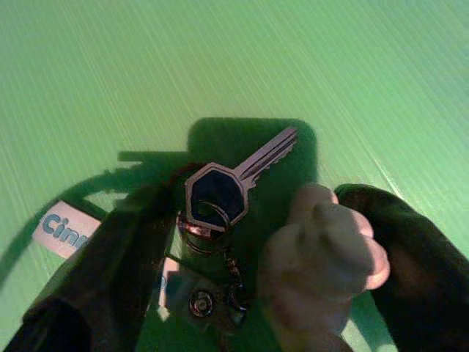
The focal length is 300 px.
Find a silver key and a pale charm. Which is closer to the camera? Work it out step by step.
Silver key: at (220, 186), depth ~ 9.4 cm
Pale charm: at (316, 257), depth ~ 7.0 cm
Depths: 7.0 < 9.4
Closer: pale charm
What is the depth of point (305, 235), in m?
0.074
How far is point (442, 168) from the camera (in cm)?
10.5
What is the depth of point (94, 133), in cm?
11.7
